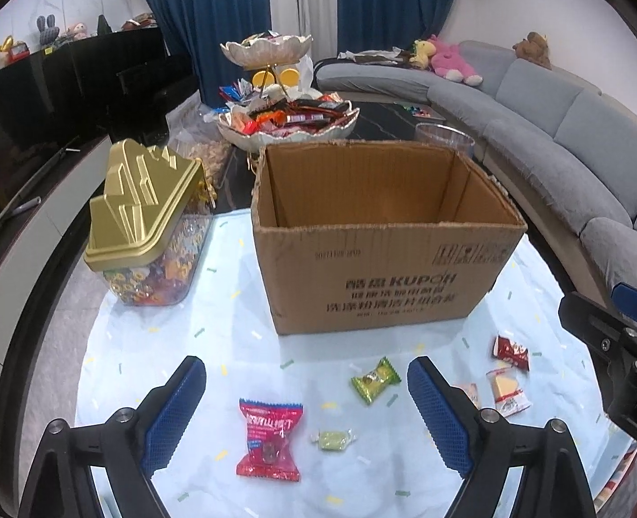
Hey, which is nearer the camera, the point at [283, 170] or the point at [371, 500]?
The point at [371, 500] is closest.

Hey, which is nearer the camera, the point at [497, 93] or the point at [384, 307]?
The point at [384, 307] is closest.

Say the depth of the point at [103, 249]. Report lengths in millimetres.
242 millimetres or so.

